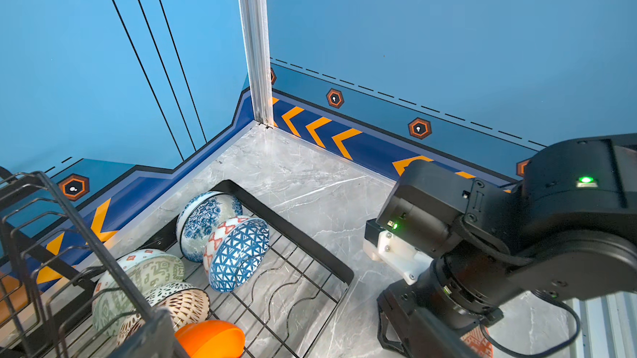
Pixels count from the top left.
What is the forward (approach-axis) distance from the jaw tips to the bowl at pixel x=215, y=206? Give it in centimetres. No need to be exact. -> 28 centimetres
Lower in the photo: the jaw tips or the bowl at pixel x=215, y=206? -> the jaw tips
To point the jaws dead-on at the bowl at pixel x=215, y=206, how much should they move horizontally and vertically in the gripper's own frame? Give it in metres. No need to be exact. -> 0.12 metres left, 0.12 metres down
